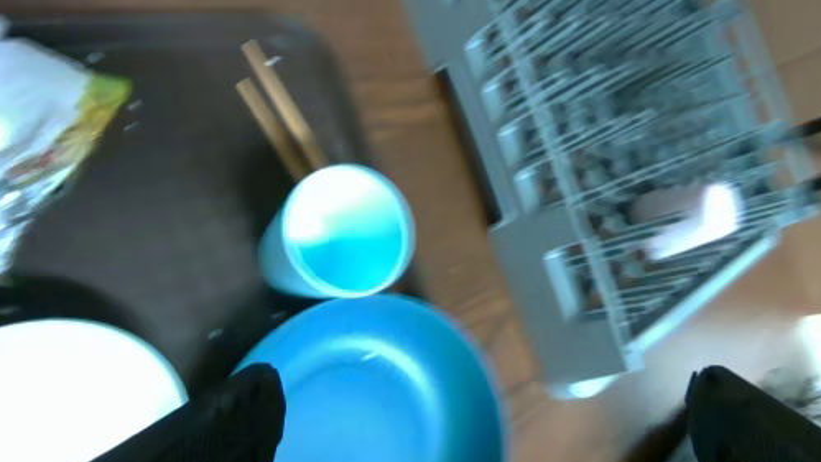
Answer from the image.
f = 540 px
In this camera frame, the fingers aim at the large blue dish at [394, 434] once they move down.
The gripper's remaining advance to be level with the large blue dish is 19 cm.
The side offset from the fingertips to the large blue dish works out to 7 cm left.
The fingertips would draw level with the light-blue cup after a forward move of 23 cm.
